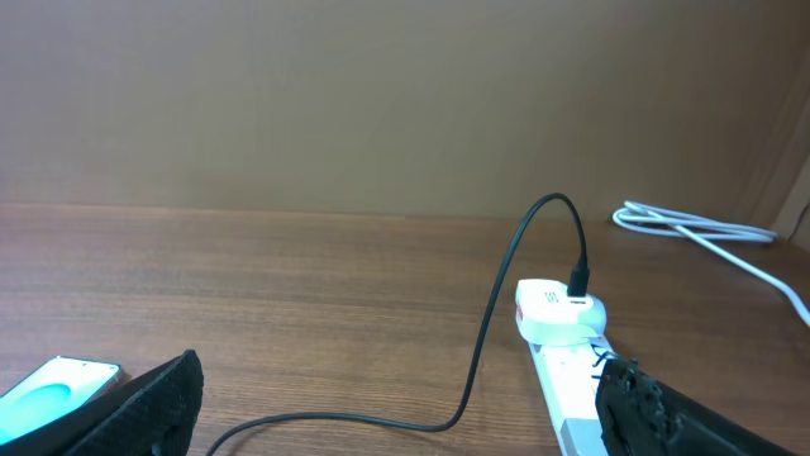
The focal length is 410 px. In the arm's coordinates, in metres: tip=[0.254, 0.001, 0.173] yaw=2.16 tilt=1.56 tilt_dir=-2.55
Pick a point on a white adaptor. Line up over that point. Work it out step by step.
White adaptor: pixel (561, 321)
Spot straight below the gripper: below the picture
Error right in the picture ~ 0.132 m
Error up in the picture ~ 0.197 m
Picture right, in the arm's axes = (cos(yaw), sin(yaw)) = (cos(2.16), sin(2.16)) = (-0.556, 0.831)
Picture up, in the arm's axes = (-sin(yaw), cos(yaw)) = (-0.831, -0.556)
Move = error right * picture right + error up * picture up = 0.132 * (-0.556, 0.831) + 0.197 * (-0.831, -0.556) = (-0.237, 0.000) m
New position = tip + move = (0.254, 0.001) + (-0.237, 0.000) = (0.017, 0.001) m
Length of the move = sqrt((-0.237)**2 + 0.000**2) = 0.237 m
Lined up to begin with (within 0.02 m)? 0.237 >= 0.02, so no
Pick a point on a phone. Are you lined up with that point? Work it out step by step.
Phone: pixel (68, 380)
Spot straight below the gripper: below the picture
Error right in the picture ~ -0.257 m
Error up in the picture ~ 0.164 m
Picture right, in the arm's axes = (cos(yaw), sin(yaw)) = (cos(2.16), sin(2.16)) = (-0.556, 0.831)
Picture up, in the arm's axes = (-sin(yaw), cos(yaw)) = (-0.831, -0.556)
Move = error right * picture right + error up * picture up = -0.257 * (-0.556, 0.831) + 0.164 * (-0.831, -0.556) = (0.007, -0.305) m
New position = tip + move = (0.254, 0.001) + (0.007, -0.305) = (0.261, -0.304) m
Length of the move = sqrt(0.007**2 + (-0.305)**2) = 0.305 m
Lined up (within 0.02 m)? 0.305 >= 0.02, so no
